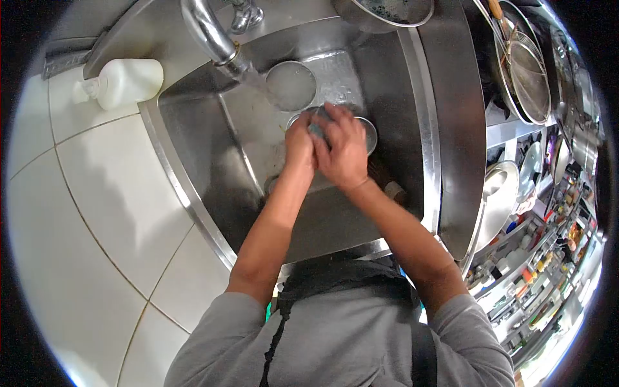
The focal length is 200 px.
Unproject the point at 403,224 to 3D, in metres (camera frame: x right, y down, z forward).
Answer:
(0.164, 0.062, 0.312)

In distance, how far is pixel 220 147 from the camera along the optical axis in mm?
566

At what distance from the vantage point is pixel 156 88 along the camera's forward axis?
27.8 centimetres

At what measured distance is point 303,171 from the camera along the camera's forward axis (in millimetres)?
374

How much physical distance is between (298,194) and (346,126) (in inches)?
6.15

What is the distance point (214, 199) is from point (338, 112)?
0.37m

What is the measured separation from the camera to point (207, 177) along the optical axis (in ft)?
1.54

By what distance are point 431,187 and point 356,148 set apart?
0.766ft

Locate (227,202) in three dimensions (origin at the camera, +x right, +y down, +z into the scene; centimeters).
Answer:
(-23.5, 3.8, 54.4)

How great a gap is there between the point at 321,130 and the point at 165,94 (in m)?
0.35

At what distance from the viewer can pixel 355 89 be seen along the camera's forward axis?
62.3cm

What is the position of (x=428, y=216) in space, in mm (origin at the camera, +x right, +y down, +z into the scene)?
(325, 73, 462)

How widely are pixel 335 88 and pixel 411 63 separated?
1.205 ft

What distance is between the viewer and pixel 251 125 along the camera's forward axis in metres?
0.67

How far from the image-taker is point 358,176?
35.9 centimetres

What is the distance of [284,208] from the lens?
35.7 centimetres

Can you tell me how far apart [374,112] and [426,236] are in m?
0.47

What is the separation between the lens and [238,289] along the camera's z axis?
299 mm
